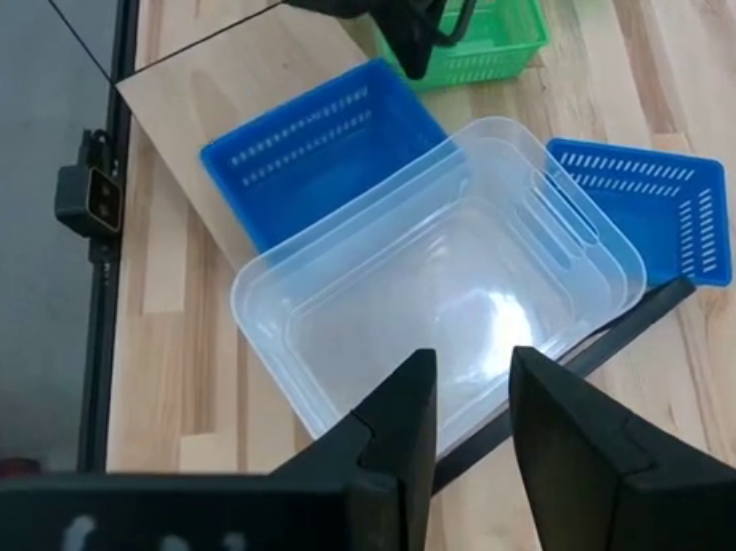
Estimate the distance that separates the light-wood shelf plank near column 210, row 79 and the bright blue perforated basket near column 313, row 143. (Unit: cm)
12.5 cm
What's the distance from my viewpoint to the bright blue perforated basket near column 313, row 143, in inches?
16.8 in
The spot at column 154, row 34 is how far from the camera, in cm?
53.9 cm
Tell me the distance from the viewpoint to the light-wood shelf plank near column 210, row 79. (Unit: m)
0.475 m
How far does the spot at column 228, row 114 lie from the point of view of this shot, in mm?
463 mm
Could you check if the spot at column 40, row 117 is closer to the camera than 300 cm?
yes
